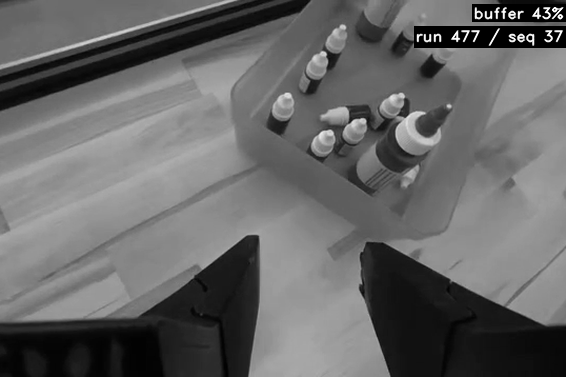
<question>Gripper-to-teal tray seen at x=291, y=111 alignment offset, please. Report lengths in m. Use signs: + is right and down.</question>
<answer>[-0.004, -0.022]</answer>
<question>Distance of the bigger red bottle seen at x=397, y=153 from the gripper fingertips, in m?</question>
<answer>0.158</answer>
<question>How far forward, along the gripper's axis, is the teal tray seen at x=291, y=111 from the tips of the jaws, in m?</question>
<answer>0.195</answer>
